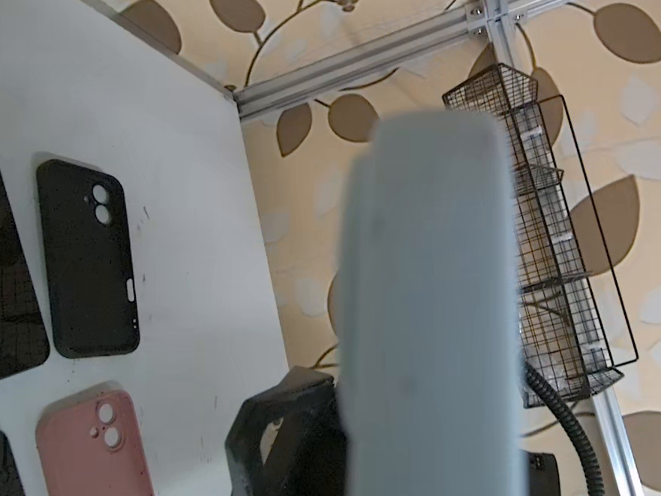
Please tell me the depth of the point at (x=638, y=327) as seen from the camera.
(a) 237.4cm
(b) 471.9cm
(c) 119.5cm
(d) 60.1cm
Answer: (d) 60.1cm
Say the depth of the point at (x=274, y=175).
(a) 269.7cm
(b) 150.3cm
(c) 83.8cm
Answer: (c) 83.8cm
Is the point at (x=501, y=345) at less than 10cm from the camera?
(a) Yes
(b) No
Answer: (a) Yes
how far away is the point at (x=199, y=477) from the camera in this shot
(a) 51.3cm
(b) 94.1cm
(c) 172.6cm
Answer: (a) 51.3cm
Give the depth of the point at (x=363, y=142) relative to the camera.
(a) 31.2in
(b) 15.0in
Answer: (a) 31.2in
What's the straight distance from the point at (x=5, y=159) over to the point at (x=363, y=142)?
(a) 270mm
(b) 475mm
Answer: (b) 475mm
